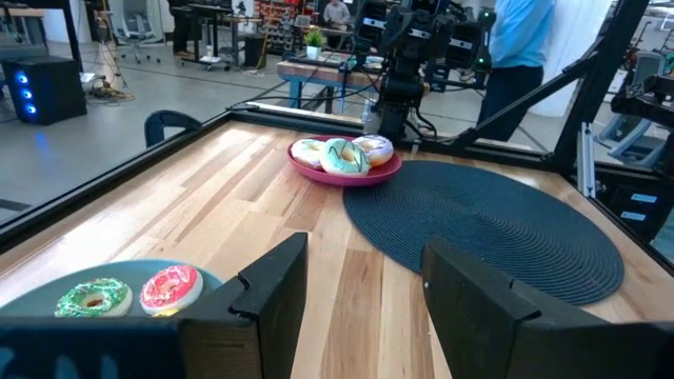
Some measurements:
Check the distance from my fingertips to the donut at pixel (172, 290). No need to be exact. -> The separation between the fingertips and the donut at pixel (172, 290) measures 23 cm.
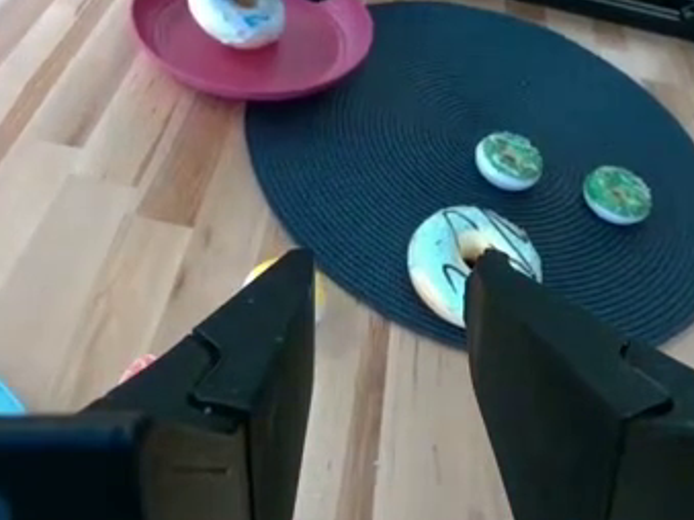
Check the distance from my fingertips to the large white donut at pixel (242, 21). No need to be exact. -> The separation between the fingertips and the large white donut at pixel (242, 21) measures 43 cm.
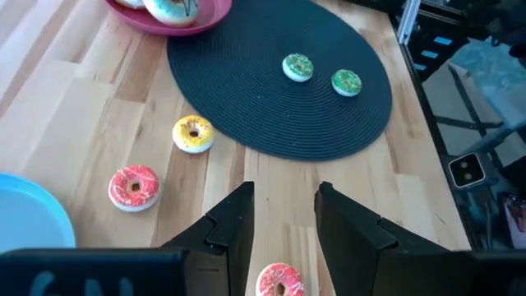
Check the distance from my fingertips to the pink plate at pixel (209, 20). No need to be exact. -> The separation between the fingertips and the pink plate measures 41 cm.
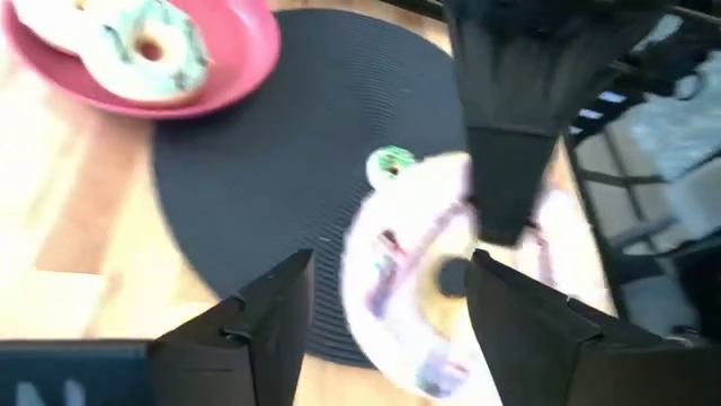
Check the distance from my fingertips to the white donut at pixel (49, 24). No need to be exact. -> The separation between the fingertips and the white donut at pixel (49, 24) measures 32 cm.
